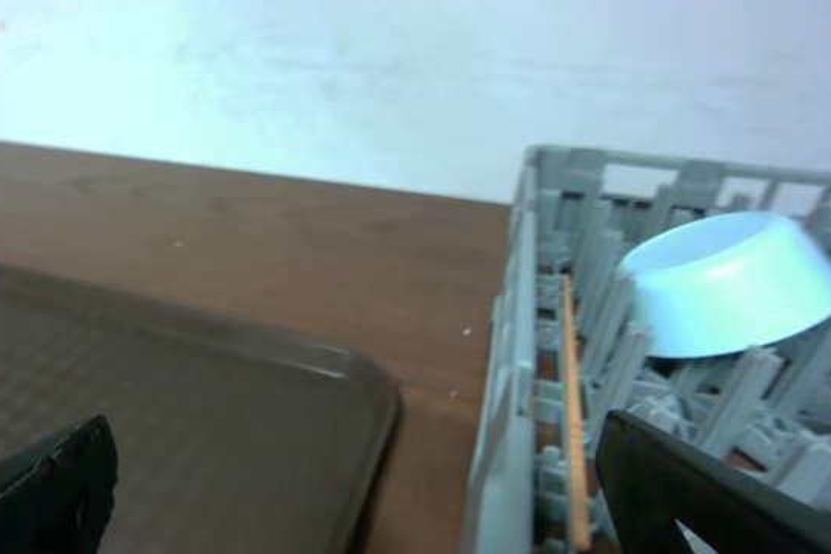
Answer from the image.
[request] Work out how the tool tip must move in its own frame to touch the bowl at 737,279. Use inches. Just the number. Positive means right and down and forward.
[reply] [8.2, 1.6, 6.7]
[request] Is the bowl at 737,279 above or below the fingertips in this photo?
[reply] above
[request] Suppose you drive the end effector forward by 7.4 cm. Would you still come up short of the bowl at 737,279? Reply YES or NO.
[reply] YES
